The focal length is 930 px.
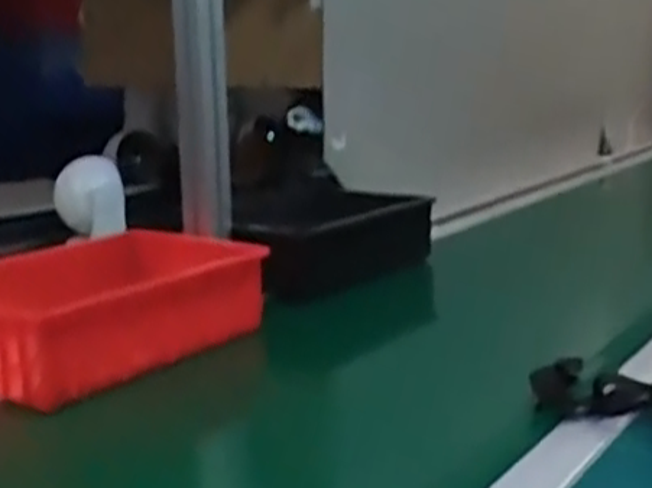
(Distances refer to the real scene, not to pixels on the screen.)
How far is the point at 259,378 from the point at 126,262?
19.3 centimetres

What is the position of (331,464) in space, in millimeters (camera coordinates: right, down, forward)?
(7, 264, 1115)

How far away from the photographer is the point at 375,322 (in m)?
1.104

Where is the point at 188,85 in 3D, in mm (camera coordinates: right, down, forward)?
(-165, -190, 1110)

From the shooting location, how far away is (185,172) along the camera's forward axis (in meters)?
1.121

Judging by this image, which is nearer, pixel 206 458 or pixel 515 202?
pixel 206 458

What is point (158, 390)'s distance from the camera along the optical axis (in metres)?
0.895

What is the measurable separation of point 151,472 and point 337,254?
1.312 feet

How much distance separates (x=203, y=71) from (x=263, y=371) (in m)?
0.379

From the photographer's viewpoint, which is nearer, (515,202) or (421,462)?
(421,462)

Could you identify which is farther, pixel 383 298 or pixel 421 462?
pixel 421 462

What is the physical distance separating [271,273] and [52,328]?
514 mm

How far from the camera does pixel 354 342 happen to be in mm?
1087

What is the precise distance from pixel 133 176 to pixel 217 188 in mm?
999

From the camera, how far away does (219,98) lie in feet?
3.608

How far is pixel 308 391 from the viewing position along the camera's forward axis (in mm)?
1060

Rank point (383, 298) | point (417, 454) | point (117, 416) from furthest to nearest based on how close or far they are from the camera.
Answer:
1. point (417, 454)
2. point (383, 298)
3. point (117, 416)

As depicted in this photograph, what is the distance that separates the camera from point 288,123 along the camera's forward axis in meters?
2.662

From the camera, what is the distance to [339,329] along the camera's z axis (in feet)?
3.484

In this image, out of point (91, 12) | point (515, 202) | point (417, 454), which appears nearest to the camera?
point (417, 454)

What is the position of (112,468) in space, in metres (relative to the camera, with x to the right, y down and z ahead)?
(-0.203, 0.214, 0.879)

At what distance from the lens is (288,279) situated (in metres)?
1.244

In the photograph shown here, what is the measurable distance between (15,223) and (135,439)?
70.7 cm
